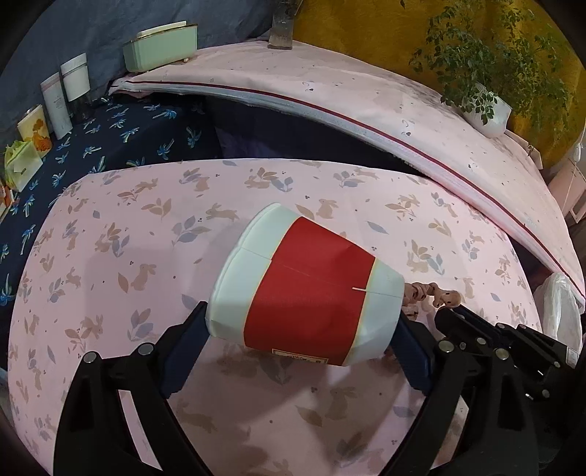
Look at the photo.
How far away does the spot at pixel [424, 356] sit from the point where this was shot? -> Approx. 63 millimetres
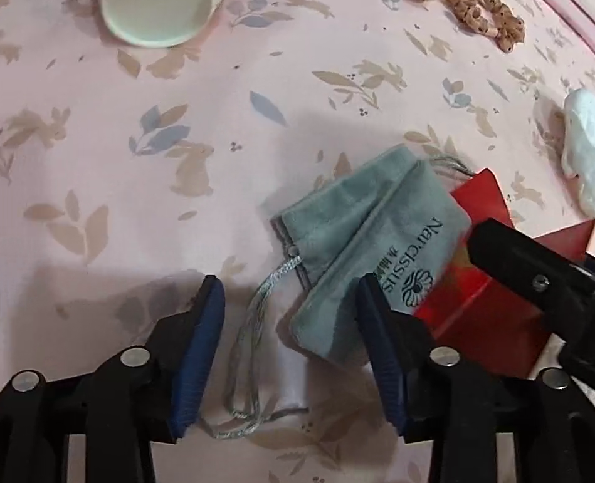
How far away does the spot at pixel [47, 350] sit from the point where this was shot? -> Approx. 104 millimetres
